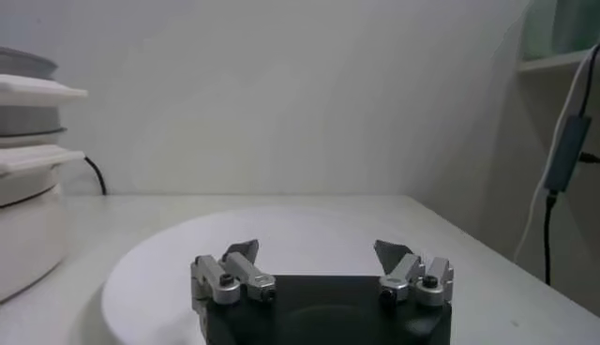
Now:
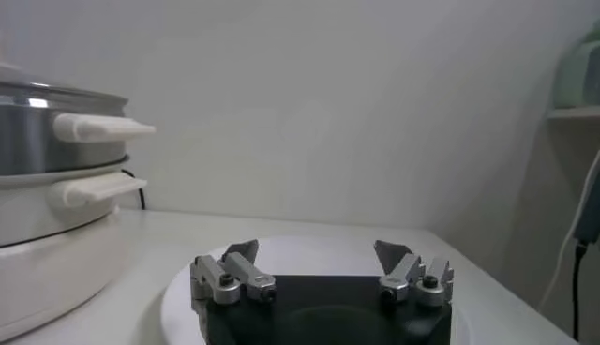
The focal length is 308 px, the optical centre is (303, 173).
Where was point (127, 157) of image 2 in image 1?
[63, 129]
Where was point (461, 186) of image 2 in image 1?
[435, 146]
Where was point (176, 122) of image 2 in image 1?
[130, 97]
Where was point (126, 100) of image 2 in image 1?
[52, 63]
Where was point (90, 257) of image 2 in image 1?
[21, 241]
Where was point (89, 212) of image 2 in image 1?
[13, 190]
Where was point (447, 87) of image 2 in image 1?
[416, 44]
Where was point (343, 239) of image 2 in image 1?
[317, 208]
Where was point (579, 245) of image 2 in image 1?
[550, 195]
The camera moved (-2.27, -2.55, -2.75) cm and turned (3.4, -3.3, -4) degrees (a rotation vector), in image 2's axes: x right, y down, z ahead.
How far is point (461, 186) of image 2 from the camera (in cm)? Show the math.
In image 1: (435, 146)
Lens distortion: small
Without the rotation = (435, 146) rotated by (-3.4, 3.3, 4) degrees = (457, 174)
Shift in y = 174 - 186 = -12 px
Pixels from centre = 174 - 173 = 1 px
Depth = (focal length * move down - pixels from centre * move ahead) / shift = (308 * (-2.55) - 1 * (-2.75)) / (-12) = (-785.4 - (-2.75)) / (-12) = -782.65 / (-12) = 65.2 cm
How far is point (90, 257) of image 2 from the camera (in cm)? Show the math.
In image 1: (21, 241)
Lens distortion: small
Without the rotation = (21, 241) rotated by (-3.4, 3.3, 4) degrees = (44, 238)
Shift in x = 44 - 90 = -46 px
Pixels from centre = 44 - 303 = -259 px
Depth = (focal length * move right - pixels from centre * move ahead) / shift = (308 * (-2.27) - (-259) * (-2.75)) / (-46) = (-699.16 - 712.25) / (-46) = -1411.41 / (-46) = 30.7 cm
